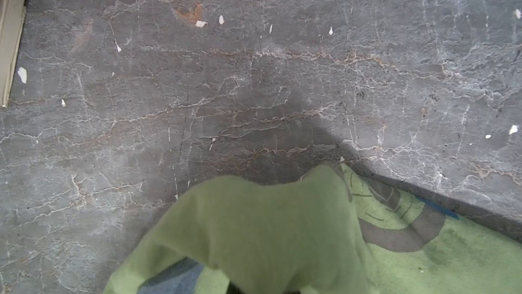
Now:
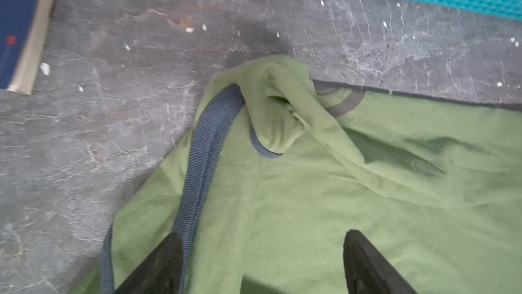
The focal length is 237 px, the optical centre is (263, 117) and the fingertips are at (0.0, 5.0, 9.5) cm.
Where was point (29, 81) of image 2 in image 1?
[3, 90]
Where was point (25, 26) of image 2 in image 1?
out of view
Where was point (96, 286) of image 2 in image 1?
out of view
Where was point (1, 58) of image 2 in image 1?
out of view
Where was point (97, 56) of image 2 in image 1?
[81, 60]
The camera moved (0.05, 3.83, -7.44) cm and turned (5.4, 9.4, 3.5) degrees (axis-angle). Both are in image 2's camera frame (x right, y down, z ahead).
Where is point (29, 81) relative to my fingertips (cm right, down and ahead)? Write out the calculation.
In image 1: (3, 90)
Lens distortion: small
With the camera's turn undone = (3, 90) rotated by (-5.4, -9.4, -3.5) degrees = (-102, 130)
Parallax in x = -102 - 29 = -131 px
Pixels from centre = -102 - 263 = -365 px
Depth = (focal length × move right - pixels from centre × move ahead) / parallax = (237 × 0.05 - (-365) × (-7.44)) / (-131) = (11.85 - 2715.6) / (-131) = -2703.75 / (-131) = 20.6 cm
Right of the camera ≈ -20.5 cm
Down from the camera ≈ -2.9 cm
From the fingertips = (right, down, depth) - fingertips = (-20.5, -2.9, 20.6) - (0.0, 5.0, 9.5) = (-20.5, -7.9, 11.1) cm
Would closing now pinch that exact spot? no
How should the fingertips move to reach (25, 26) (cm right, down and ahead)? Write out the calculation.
In image 1: out of view, so can't triangulate
Depth ≈ 19.7 cm
Right of the camera ≈ -19.9 cm
Down from the camera ≈ -7.0 cm
From the fingertips = (right, down, depth) - fingertips = (-19.9, -7.0, 19.7) - (0.0, 5.0, 9.5) = (-19.9, -12.0, 10.2) cm
Would closing now pinch that exact spot? no
